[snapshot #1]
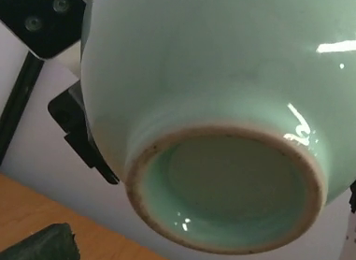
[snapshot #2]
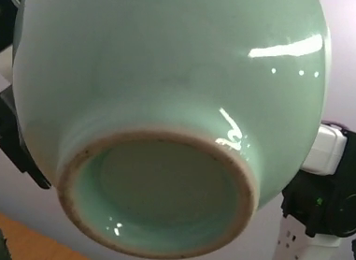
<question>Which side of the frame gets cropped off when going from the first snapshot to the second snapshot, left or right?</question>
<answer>Left.</answer>
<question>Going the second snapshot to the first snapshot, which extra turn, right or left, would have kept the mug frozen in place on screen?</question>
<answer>Right.</answer>
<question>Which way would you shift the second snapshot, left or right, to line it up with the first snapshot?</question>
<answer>Right.</answer>
